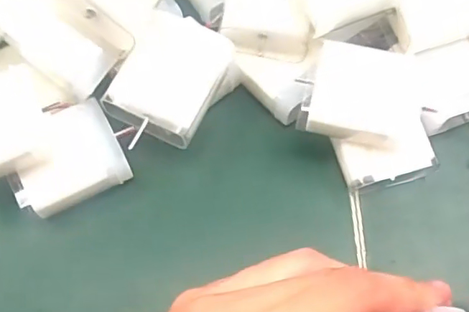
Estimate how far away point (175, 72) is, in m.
0.236
